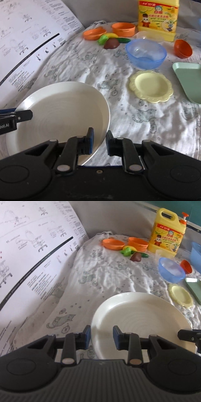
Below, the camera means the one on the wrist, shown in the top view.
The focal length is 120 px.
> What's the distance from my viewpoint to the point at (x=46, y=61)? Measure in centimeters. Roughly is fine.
42 cm
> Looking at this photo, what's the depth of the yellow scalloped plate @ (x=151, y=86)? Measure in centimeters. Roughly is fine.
25 cm
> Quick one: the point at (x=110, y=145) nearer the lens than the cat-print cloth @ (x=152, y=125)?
Yes
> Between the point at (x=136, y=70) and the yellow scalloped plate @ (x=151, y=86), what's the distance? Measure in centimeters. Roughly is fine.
6 cm
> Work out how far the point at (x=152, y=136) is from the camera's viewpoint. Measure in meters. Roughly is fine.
0.19 m
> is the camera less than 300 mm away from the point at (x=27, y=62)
No
